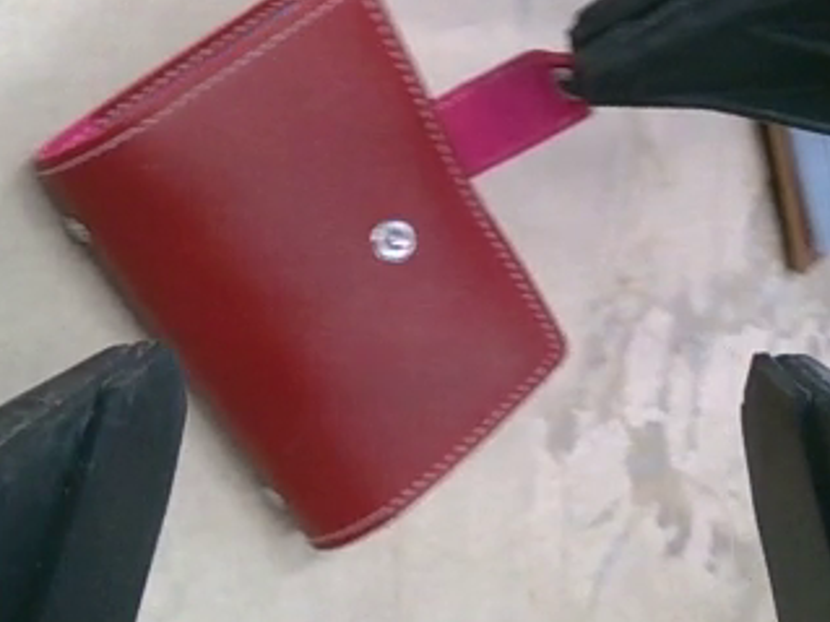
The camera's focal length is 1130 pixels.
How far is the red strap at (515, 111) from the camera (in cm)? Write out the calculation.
Actual size ≈ 1.9 cm
Endpoints: (494, 69), (533, 146)
Size in the image = √((533 − 494)² + (146 − 69)²) = 86 px
Distance from the camera = focal length × actual size / size in the image = 1130 × 1.9 / 86 = 25.0 cm
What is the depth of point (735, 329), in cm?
41.9
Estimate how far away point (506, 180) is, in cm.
32.8
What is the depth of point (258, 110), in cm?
21.9
